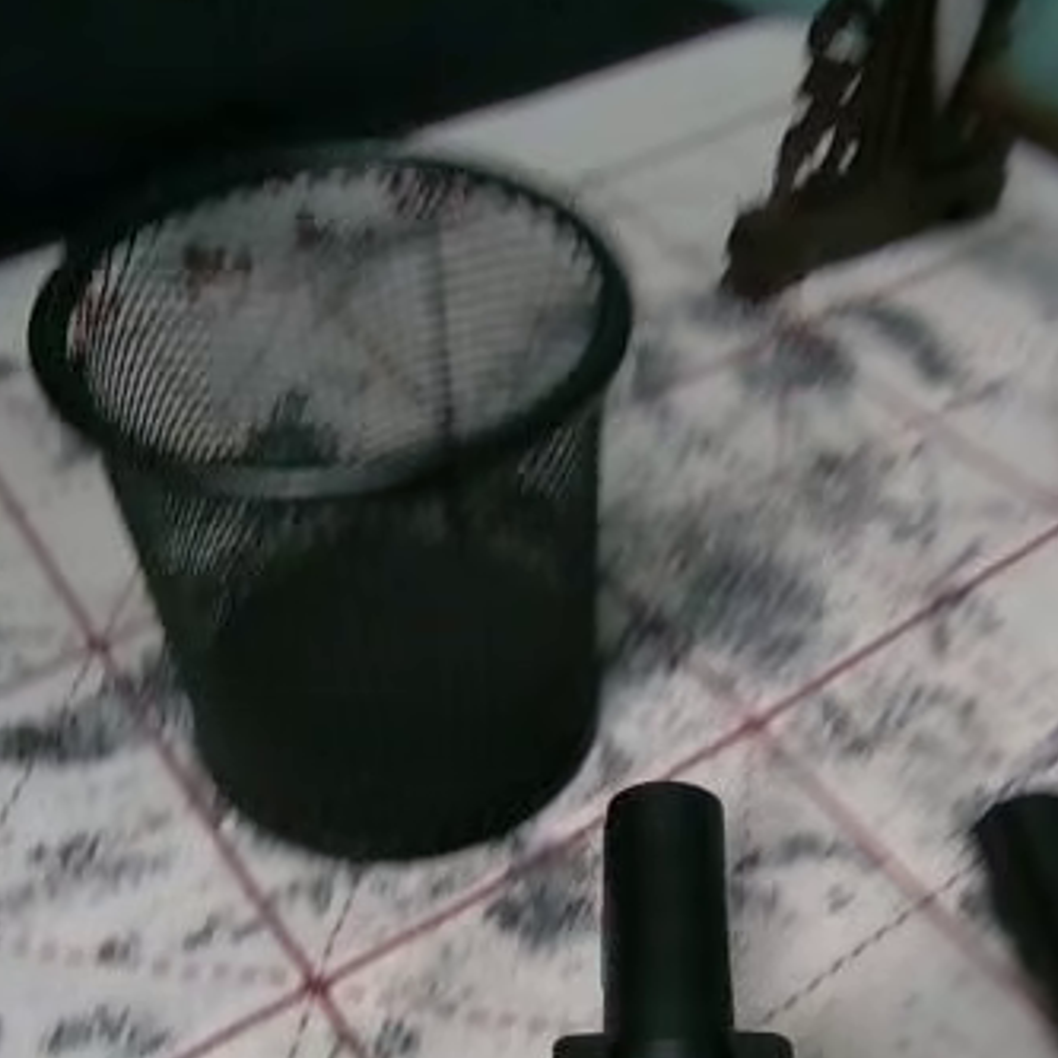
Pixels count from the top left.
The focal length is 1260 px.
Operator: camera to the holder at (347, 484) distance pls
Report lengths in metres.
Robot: 0.16 m
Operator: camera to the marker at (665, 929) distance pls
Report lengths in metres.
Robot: 0.17 m
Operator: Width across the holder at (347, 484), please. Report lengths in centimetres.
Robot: 8 cm
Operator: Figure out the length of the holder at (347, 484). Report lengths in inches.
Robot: 5 in
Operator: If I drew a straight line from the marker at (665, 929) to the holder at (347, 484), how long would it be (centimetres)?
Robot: 7 cm
